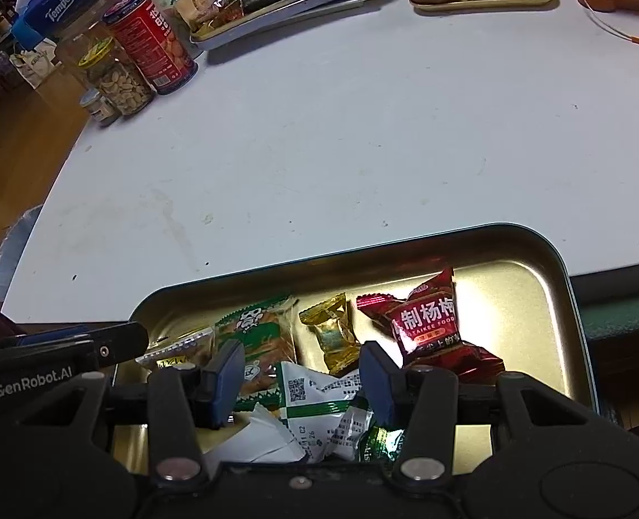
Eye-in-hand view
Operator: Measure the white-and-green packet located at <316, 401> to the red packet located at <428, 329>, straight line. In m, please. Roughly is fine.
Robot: 0.07
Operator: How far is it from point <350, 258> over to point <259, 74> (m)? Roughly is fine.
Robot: 0.34
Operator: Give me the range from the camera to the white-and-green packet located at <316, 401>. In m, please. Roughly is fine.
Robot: 0.22
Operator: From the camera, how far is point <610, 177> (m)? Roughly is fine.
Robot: 0.25
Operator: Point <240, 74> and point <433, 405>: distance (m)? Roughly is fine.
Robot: 0.52
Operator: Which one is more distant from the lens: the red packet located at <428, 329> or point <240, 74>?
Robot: point <240, 74>
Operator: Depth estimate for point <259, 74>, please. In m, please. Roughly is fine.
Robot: 0.49
